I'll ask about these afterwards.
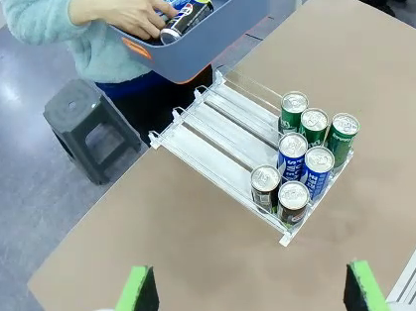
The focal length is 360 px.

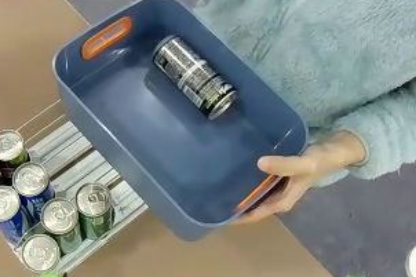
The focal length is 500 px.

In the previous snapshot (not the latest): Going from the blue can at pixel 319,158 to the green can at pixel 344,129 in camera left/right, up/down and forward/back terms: 4.8 cm right, 5.3 cm up and 2.2 cm forward.
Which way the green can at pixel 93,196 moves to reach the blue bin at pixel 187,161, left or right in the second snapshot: right.
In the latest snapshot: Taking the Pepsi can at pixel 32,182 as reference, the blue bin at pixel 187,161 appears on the right side in the photo.
